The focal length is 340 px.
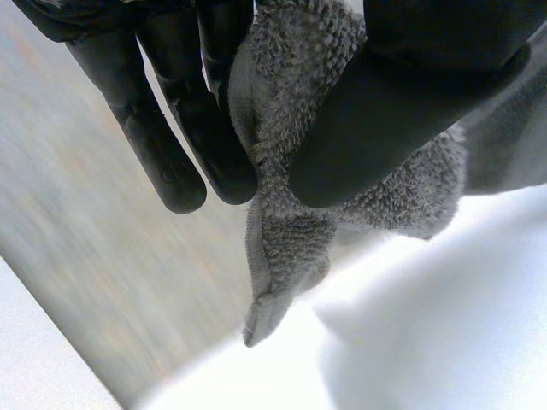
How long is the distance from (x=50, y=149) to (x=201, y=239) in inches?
11.34

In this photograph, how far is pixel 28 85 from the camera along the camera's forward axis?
53.8 centimetres

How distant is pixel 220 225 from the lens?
598 millimetres

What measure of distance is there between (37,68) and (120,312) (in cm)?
42.7

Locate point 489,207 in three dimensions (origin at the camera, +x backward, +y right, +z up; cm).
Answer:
(-52.9, 34.2, 0.0)

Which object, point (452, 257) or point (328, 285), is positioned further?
point (328, 285)

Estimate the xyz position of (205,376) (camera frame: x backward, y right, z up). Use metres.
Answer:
(-0.574, -0.118, -0.290)

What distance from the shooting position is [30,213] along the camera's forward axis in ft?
1.817

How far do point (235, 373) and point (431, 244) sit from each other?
372mm

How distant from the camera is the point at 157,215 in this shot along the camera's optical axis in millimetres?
581

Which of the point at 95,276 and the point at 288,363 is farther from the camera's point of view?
the point at 95,276

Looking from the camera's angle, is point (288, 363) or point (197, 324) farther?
point (197, 324)

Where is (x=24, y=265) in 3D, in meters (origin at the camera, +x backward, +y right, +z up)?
(-0.559, -0.420, -0.097)

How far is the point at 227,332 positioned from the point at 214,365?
0.192 feet

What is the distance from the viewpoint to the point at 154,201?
579 millimetres

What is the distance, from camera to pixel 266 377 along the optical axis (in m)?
0.472

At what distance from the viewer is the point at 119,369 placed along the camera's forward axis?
1.943 feet

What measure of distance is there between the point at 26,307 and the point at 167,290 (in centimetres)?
22.3

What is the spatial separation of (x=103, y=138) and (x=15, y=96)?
14.8 centimetres

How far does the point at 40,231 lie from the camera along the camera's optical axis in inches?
21.98

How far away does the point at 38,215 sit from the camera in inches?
21.88
